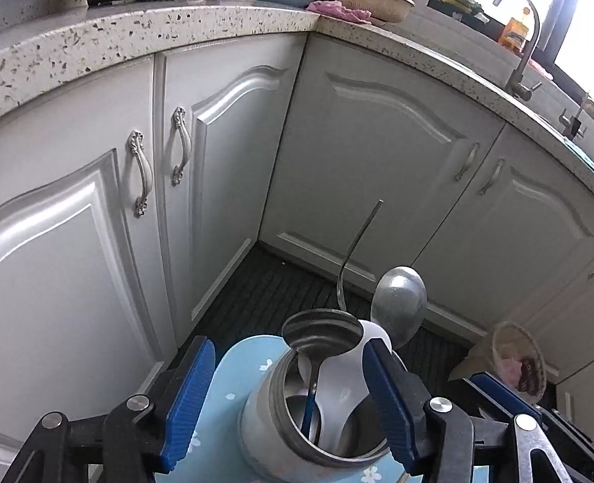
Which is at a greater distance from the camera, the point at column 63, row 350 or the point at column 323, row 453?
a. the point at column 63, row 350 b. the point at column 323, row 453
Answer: a
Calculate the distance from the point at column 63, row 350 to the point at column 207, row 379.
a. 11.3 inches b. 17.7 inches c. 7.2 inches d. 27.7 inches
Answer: a
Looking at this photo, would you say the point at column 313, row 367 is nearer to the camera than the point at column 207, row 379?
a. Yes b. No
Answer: b
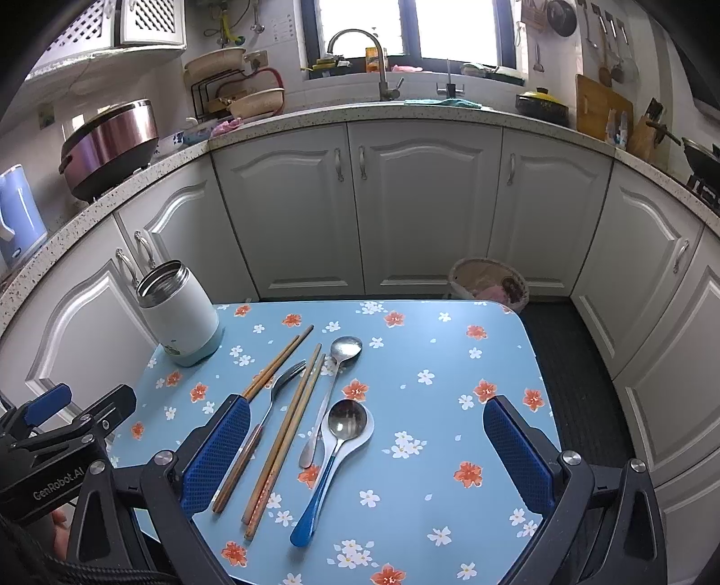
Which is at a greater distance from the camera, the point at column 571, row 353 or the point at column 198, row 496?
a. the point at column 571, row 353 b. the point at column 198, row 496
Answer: a
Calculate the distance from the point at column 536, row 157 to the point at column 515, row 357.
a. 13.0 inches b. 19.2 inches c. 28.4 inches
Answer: c
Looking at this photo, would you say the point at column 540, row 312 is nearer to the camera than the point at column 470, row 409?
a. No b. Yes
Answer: a
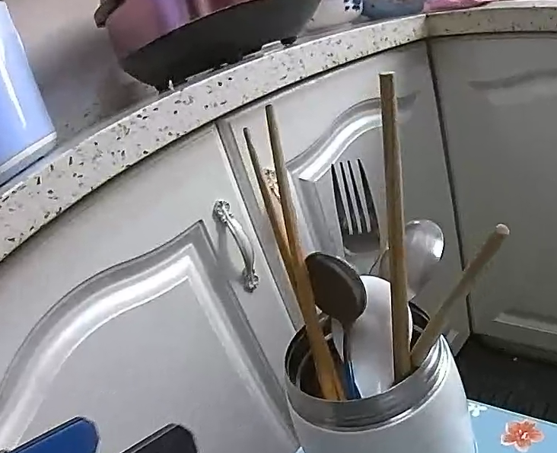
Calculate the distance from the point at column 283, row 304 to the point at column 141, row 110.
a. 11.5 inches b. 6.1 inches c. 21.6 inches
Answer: a
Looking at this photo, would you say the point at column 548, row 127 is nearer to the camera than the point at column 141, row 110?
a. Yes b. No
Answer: b
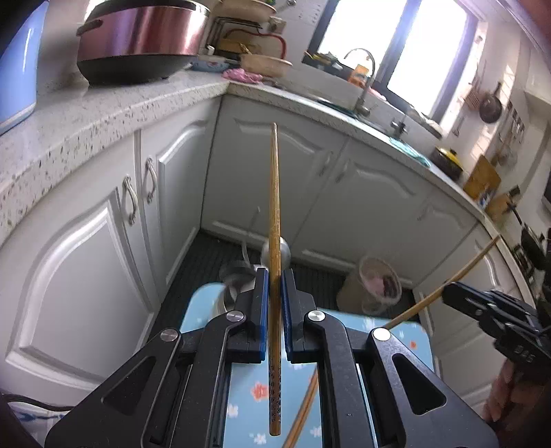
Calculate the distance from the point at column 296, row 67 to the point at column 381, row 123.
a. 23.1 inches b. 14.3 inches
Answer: a
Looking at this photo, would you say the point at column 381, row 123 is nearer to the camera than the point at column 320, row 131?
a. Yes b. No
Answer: b
